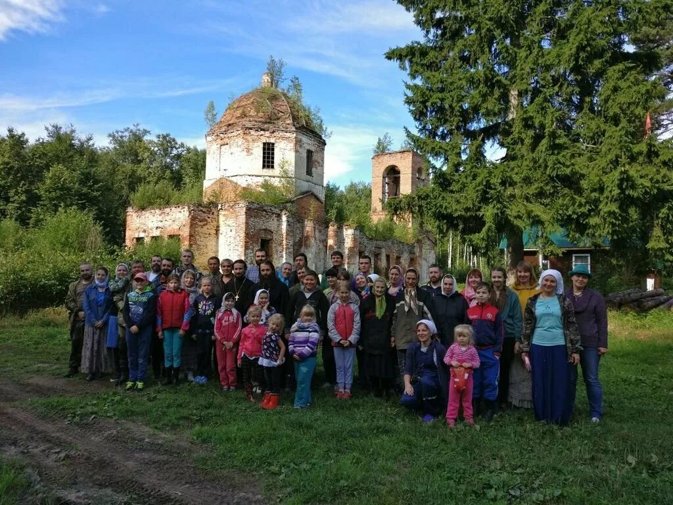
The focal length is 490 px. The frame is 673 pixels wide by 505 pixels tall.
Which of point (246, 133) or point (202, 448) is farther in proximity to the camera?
point (246, 133)

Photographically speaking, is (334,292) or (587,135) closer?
(334,292)

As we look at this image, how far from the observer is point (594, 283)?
1880cm

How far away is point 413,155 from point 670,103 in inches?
639

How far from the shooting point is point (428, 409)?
5.57 meters

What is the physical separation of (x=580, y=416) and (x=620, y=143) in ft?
31.7

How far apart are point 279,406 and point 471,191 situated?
31.5ft

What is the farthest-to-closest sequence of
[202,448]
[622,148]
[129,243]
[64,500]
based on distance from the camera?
1. [129,243]
2. [622,148]
3. [202,448]
4. [64,500]

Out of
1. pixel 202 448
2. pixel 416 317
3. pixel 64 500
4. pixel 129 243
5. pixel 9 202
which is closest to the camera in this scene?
pixel 64 500

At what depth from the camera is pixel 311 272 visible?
686 cm

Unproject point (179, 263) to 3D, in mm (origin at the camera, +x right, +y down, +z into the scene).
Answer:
(-6207, 429, 19562)

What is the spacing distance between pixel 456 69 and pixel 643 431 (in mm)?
11761

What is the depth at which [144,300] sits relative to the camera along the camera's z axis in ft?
22.7

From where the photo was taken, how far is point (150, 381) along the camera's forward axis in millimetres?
7230

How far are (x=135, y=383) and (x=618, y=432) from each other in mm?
5924

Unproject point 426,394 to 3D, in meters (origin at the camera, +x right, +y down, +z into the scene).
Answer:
(1.00, 1.58, 5.48)

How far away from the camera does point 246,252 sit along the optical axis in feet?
70.0

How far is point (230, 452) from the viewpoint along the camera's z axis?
4516 mm

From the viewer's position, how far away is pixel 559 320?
5.35 meters

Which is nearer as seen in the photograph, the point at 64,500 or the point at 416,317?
the point at 64,500

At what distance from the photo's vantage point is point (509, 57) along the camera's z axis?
1385 centimetres

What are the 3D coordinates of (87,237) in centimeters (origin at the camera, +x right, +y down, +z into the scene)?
(-1056, -66, 2097)

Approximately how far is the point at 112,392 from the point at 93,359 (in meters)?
1.07
